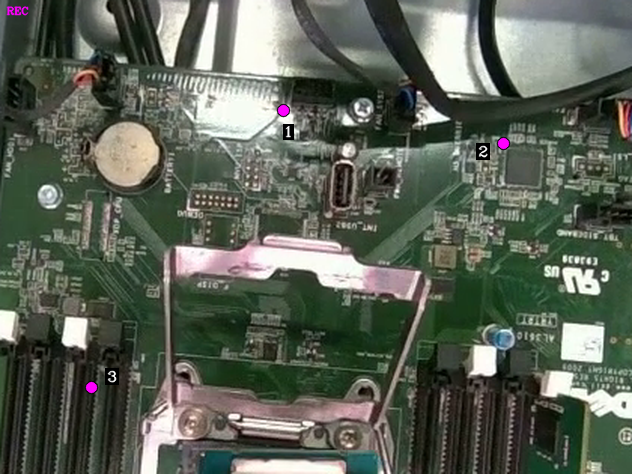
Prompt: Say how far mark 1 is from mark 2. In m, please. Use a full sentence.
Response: Measured point to point, mark 1 and mark 2 are 0.070m apart.

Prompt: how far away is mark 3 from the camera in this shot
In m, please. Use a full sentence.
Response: The scene depth at mark 3 is 0.171m.

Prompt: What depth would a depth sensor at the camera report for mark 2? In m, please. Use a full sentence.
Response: The distance from the camera to mark 2 comes out to 0.196m.

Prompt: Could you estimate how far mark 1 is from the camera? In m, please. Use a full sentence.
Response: The camera sees mark 1 at a depth of 0.190m.

